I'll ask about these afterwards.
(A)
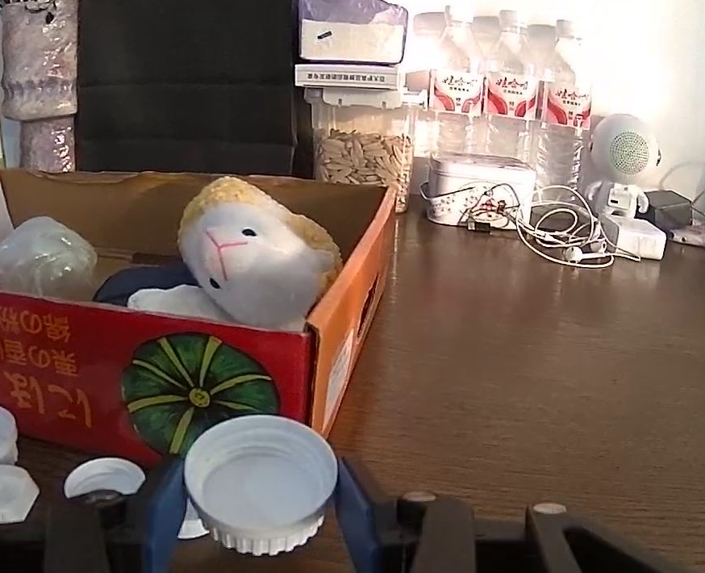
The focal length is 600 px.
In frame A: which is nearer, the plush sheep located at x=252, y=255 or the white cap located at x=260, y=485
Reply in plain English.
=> That's the white cap.
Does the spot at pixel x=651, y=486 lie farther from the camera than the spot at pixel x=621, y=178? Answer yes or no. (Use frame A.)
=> No
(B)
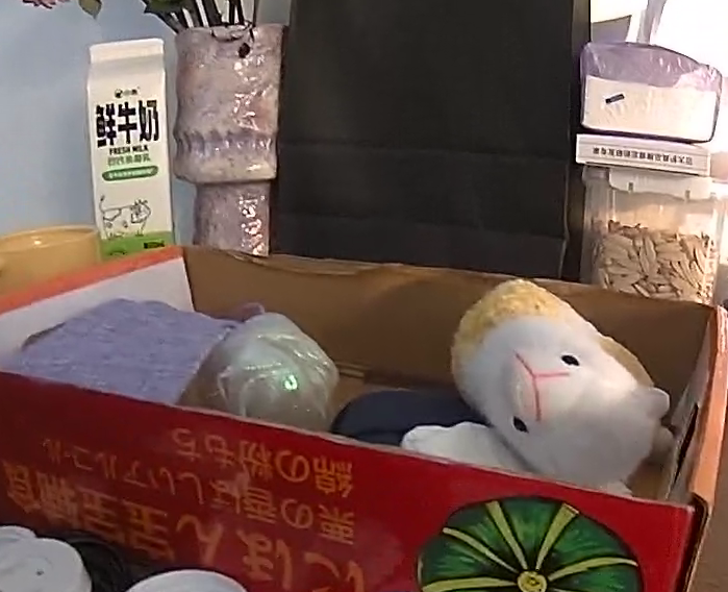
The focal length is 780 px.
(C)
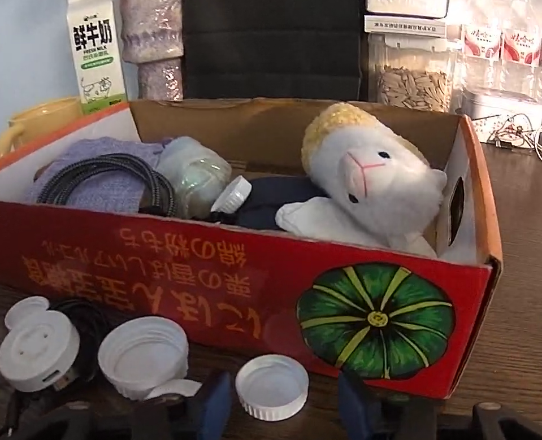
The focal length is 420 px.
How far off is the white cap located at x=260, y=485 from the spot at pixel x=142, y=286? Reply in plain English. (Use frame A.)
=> Close to 8.1 inches.
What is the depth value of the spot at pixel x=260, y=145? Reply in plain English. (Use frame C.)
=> I'd estimate 15.1 inches.
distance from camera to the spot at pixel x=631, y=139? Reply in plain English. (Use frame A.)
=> 23.5 inches or so.
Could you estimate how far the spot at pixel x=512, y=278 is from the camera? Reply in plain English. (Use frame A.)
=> It's about 17.9 inches away.
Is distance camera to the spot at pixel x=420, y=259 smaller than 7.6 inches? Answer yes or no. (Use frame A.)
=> No
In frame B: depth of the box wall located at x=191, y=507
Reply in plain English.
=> 8.8 inches, roughly.
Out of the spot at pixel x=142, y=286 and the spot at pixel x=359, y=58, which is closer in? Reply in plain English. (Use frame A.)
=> Looks like the spot at pixel x=142, y=286.
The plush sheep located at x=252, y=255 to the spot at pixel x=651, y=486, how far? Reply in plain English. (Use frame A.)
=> Approximately 8.0 inches.
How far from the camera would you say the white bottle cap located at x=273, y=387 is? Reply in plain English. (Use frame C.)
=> 6.2 inches or so.
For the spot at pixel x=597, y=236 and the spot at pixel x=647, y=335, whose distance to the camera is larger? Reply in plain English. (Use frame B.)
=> The spot at pixel x=597, y=236 is further.
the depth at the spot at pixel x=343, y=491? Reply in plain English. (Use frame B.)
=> It's roughly 7.7 inches from the lens.
